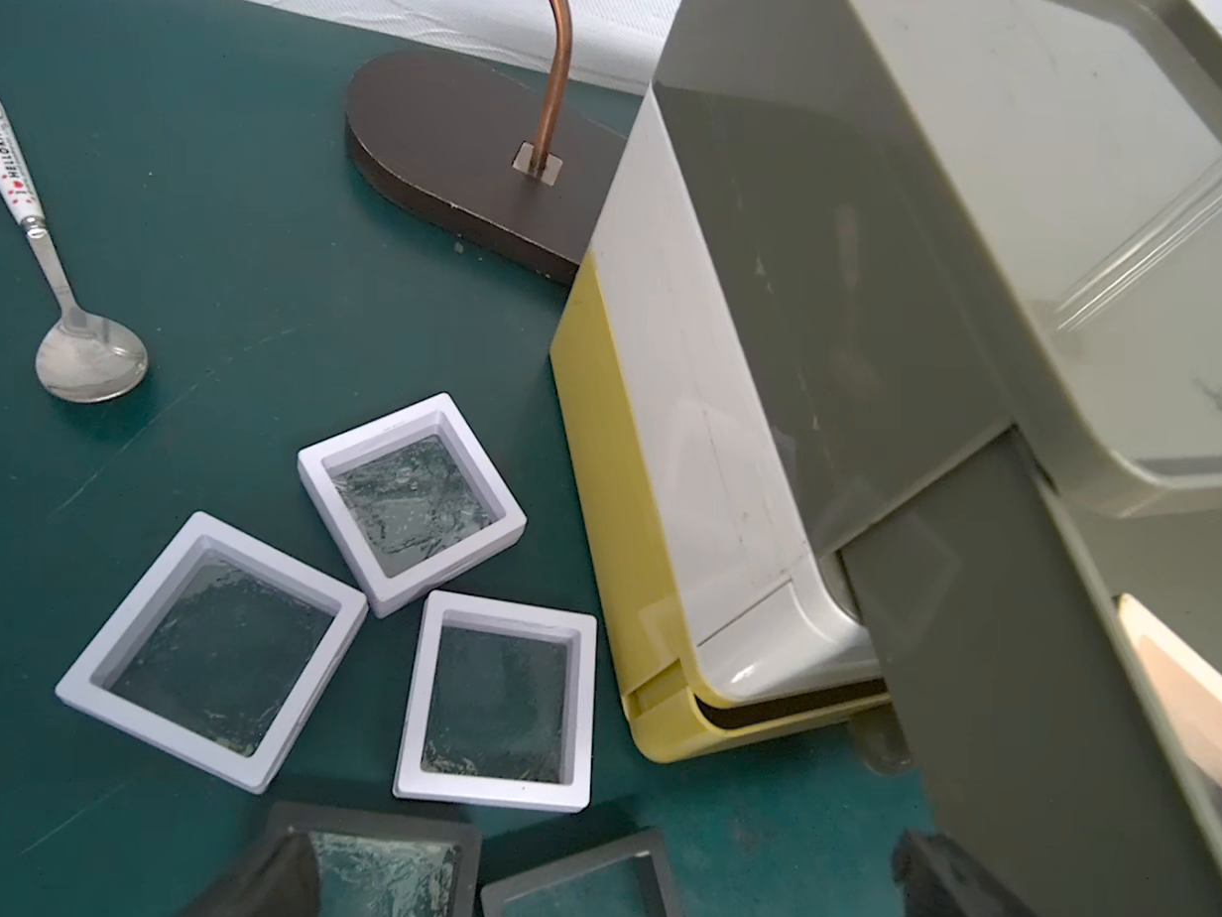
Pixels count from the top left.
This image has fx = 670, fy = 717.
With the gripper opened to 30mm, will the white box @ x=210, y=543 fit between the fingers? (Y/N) N
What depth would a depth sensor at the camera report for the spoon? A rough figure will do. 256mm
